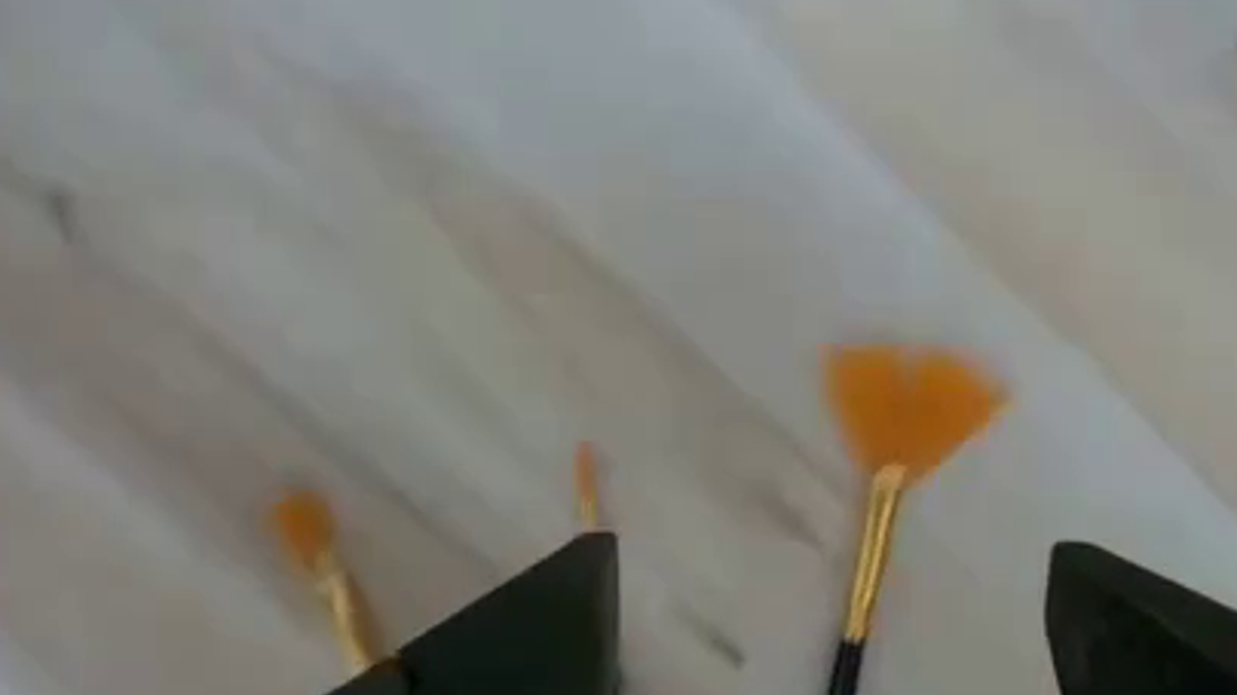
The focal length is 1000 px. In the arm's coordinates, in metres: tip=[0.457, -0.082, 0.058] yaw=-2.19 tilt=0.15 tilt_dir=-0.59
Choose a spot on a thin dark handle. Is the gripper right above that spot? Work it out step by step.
Thin dark handle: at (843, 690)
Where the gripper would land: (809, 433)
Error right in the image ~ 0.007 m
Error up in the image ~ -0.049 m
Image right, in the arm's axes = (cos(yaw), sin(yaw)) = (cos(-2.19), sin(-2.19)) = (-0.580, -0.814)
Image up, in the arm's axes = (-sin(yaw), cos(yaw)) = (0.814, -0.580)
Move = error right * image right + error up * image up = 0.007 * (-0.580, -0.814) + (-0.049) * (0.814, -0.580) = (-0.044, 0.023) m
Goal = tip + move = (0.457, -0.082) + (-0.044, 0.023) = (0.413, -0.059) m
Length of the move = sqrt((-0.044)**2 + 0.023**2) = 0.050 m
Lined up (within 0.02 m)? 0.050 >= 0.02, so no
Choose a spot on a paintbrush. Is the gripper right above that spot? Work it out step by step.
Paintbrush: at (917, 402)
Where the gripper would land: (809, 433)
Error right in the image ~ 0.018 m
Error up in the image ~ 0.006 m
Image right, in the arm's axes = (cos(yaw), sin(yaw)) = (cos(-2.19), sin(-2.19)) = (-0.580, -0.814)
Image up, in the arm's axes = (-sin(yaw), cos(yaw)) = (0.814, -0.580)
Move = error right * image right + error up * image up = 0.018 * (-0.580, -0.814) + 0.006 * (0.814, -0.580) = (-0.006, -0.018) m
Goal = tip + move = (0.457, -0.082) + (-0.006, -0.018) = (0.451, -0.100) m
Length of the move = sqrt((-0.006)**2 + (-0.018)**2) = 0.019 m
Lined up (within 0.02 m)? 0.019 < 0.02, so yes
